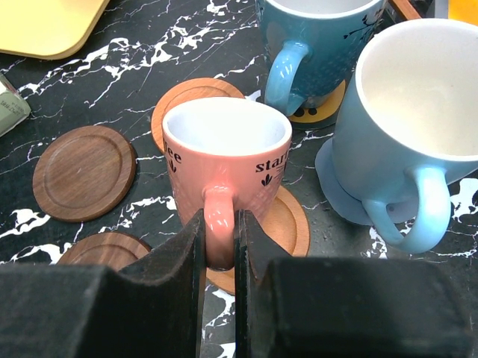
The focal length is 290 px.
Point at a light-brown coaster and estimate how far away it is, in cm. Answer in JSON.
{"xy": [115, 250], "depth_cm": 22.2}
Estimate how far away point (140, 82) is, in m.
0.289
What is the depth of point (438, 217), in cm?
12.2
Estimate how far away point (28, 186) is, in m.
0.256
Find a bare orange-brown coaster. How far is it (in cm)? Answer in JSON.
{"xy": [286, 224], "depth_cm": 21.9}
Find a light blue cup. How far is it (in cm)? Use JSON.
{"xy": [432, 154], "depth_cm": 12.5}
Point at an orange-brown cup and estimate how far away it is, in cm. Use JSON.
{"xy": [226, 145], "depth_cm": 16.6}
